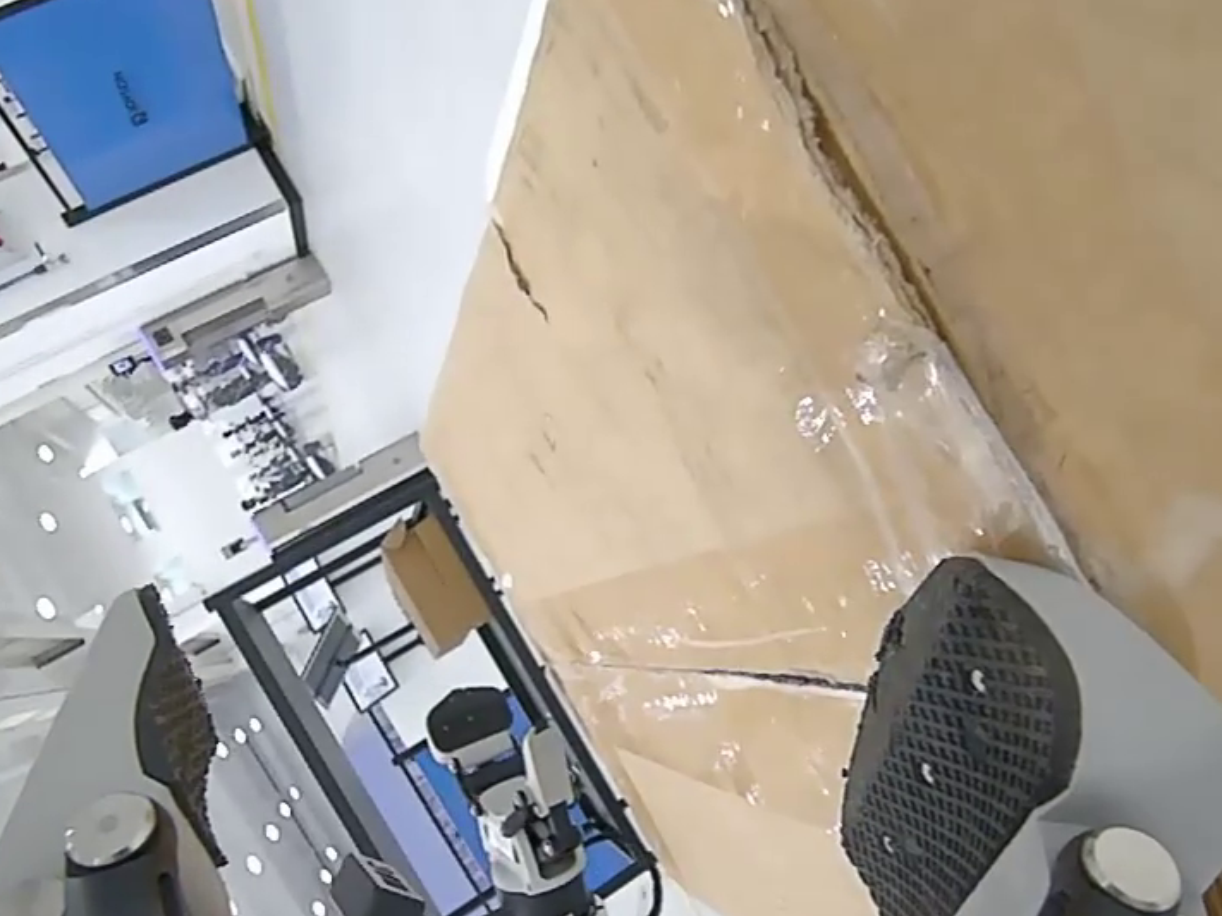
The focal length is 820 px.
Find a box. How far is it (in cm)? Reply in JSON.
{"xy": [430, 580], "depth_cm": 135.0}
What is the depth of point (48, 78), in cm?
316.0
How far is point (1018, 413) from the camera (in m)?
0.090
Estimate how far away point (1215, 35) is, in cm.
9.5
